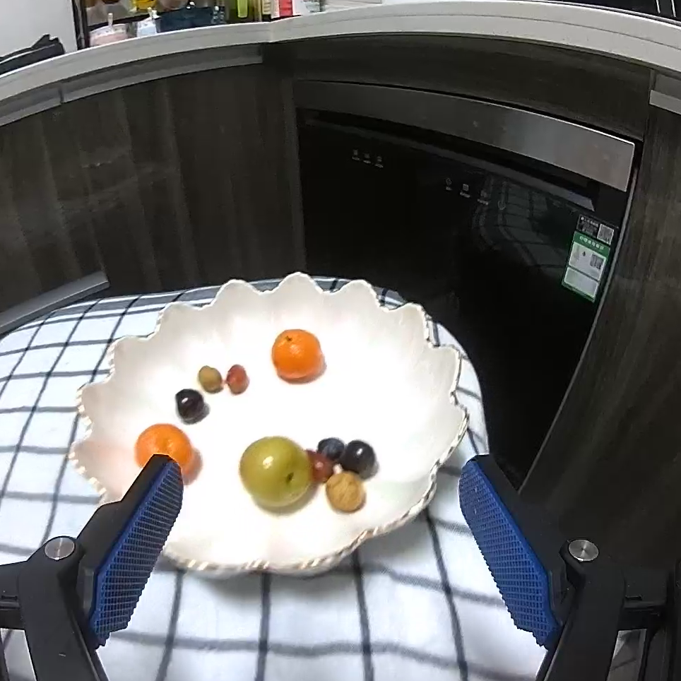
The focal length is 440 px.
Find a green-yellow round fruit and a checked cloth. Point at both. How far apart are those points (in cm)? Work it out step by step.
Green-yellow round fruit: at (273, 465), depth ≈ 26.6 cm
Checked cloth: at (391, 660), depth ≈ 19.5 cm
Gap in the image plane ≈ 12.4 cm
Depth gap = 26.6 - 19.5 = 7.1 cm
Distance = sqrt(gap in the image plane^2 + depth gap^2) = sqrt(12.4^2 + 7.1^2) = 14.3 cm
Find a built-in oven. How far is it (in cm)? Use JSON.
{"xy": [484, 210], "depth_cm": 48.1}
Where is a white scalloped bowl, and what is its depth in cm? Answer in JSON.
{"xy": [386, 386], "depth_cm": 35.3}
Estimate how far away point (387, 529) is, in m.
0.212
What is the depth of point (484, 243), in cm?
50.4
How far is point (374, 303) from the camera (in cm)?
38.0
